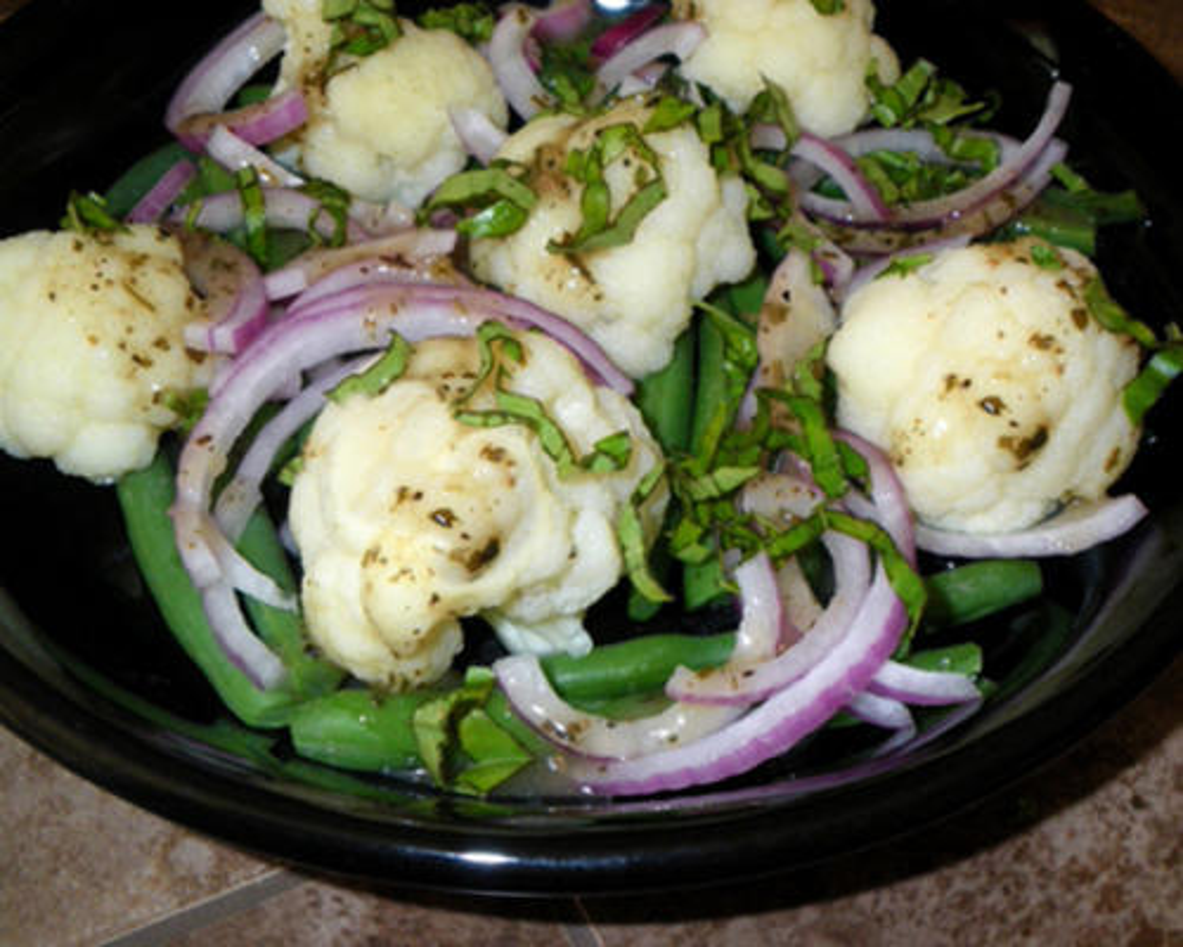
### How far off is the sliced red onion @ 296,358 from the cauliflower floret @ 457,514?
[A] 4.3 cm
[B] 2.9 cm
A

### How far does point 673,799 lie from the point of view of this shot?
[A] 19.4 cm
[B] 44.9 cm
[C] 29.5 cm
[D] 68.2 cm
C

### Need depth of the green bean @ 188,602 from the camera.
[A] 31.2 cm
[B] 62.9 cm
A

